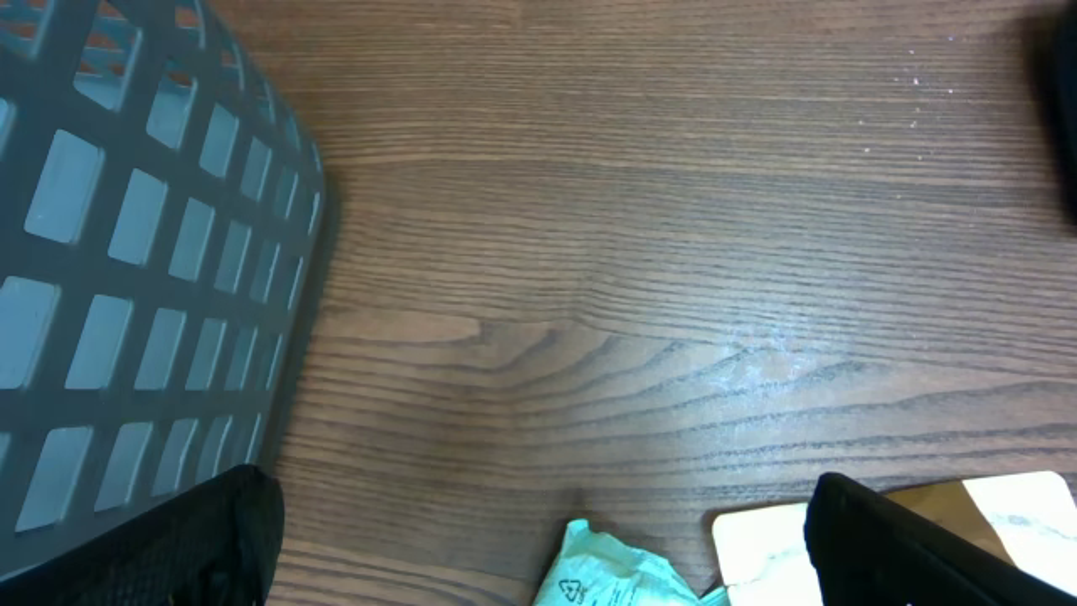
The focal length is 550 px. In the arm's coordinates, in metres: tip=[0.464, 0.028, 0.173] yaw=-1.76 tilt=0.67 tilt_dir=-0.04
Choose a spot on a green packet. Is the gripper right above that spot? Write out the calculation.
Green packet: at (608, 573)
Where the gripper would land: (579, 447)
Offset right in the picture ≈ 0.013 m
Offset up in the picture ≈ -0.051 m
Picture right, in the arm's axes = (cos(yaw), sin(yaw)) = (cos(-1.76), sin(-1.76)) = (-0.188, -0.982)
Picture up, in the arm's axes = (-sin(yaw), cos(yaw)) = (0.982, -0.188)
Move = offset right · picture right + offset up · picture up = 0.013 · (-0.188, -0.982) + (-0.051) · (0.982, -0.188) = (-0.053, -0.003) m
Goal = tip + move = (0.464, 0.028) + (-0.053, -0.003) = (0.411, 0.025) m
Length of the move = √((-0.053)² + (-0.003)²) = 0.053 m
Lined up (within 0.02 m)? 0.053 ≥ 0.02, so no
